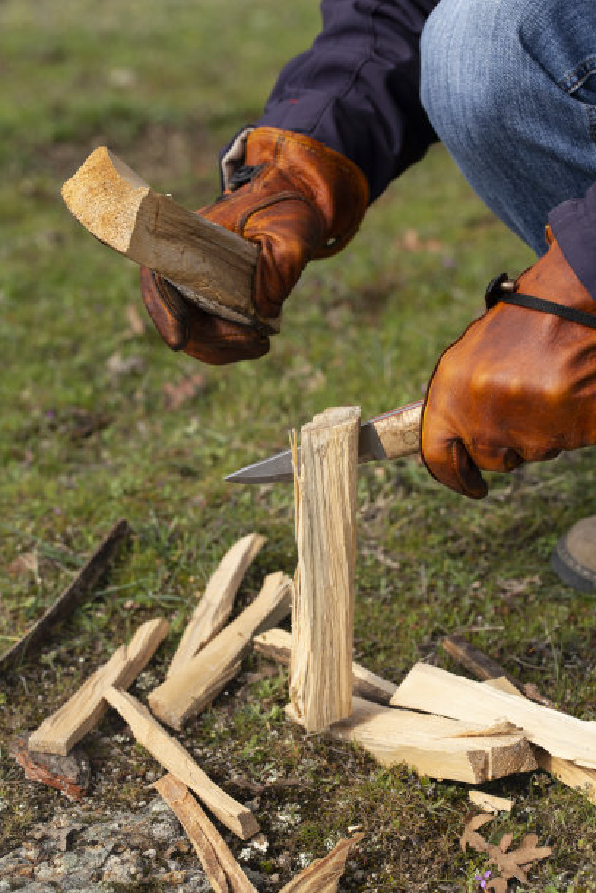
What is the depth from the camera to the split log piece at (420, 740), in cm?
206.4
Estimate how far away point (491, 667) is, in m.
2.15
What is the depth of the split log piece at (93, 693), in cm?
214.0
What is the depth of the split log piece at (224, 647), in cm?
215.9
